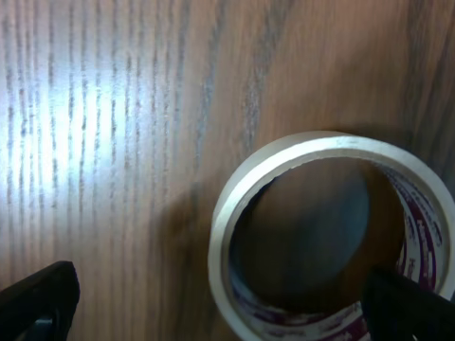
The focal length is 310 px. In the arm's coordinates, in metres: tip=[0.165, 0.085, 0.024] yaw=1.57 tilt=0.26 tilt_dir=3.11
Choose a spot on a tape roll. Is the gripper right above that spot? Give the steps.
Tape roll: pixel (430, 259)
Going straight down, the gripper lands at: (214, 255)
Gap right in the picture ≈ 0.082 m
Gap up in the picture ≈ -0.003 m
Picture right, in the arm's axes = (cos(yaw), sin(yaw)) = (cos(1.57), sin(1.57)) = (0.001, 1.000)
Picture up, in the arm's axes = (-sin(yaw), cos(yaw)) = (-1.000, 0.001)
Move = gap right × picture right + gap up × picture up = 0.082 × (0.001, 1.000) + (-0.003) × (-1.000, 0.001) = (0.003, 0.082) m
Goal = tip + move = (0.165, 0.085) + (0.003, 0.082) = (0.168, 0.167) m
Distance to move = √(0.003² + 0.082²) = 0.082 m
Lined up (within 0.02 m)? 0.082 ≥ 0.02, so no
